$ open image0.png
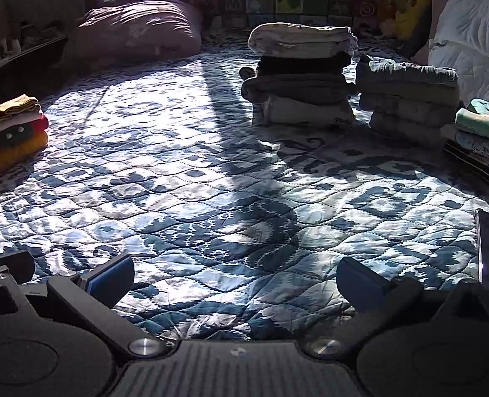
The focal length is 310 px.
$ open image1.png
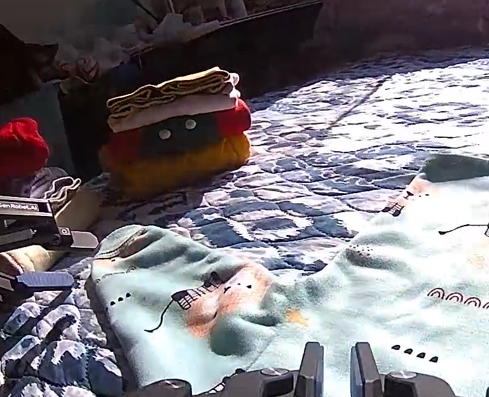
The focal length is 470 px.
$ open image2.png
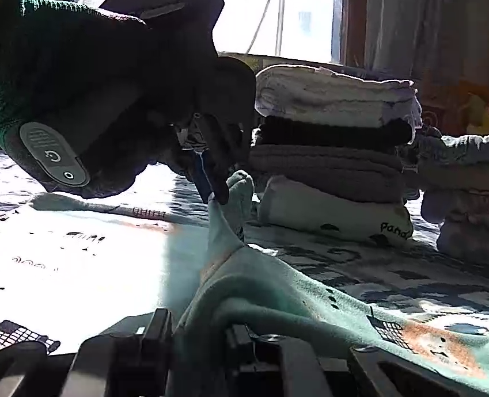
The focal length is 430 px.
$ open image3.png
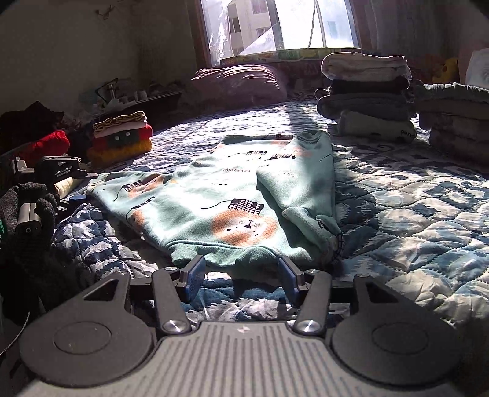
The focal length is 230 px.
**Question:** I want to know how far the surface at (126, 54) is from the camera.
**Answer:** 172.4 centimetres

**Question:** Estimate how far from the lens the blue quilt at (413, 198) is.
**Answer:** 21.6 centimetres

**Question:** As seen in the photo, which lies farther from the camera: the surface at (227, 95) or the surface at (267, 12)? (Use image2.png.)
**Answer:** the surface at (267, 12)

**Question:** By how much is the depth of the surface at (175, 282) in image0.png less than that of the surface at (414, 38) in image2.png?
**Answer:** 137.1 centimetres

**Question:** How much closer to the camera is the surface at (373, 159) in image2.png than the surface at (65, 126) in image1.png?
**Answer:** 83.2 centimetres

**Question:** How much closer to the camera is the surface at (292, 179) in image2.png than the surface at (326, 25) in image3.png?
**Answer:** 73.4 centimetres

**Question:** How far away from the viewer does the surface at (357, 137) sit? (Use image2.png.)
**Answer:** 56.6 centimetres

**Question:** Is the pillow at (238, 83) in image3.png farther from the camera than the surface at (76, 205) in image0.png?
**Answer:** yep

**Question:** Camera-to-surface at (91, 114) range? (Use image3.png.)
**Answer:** 124.7 centimetres

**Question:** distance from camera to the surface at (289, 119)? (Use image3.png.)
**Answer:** 75.3 centimetres

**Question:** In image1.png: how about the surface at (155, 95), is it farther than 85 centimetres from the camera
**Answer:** nope

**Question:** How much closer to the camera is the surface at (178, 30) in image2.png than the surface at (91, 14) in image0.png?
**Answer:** 100.0 centimetres

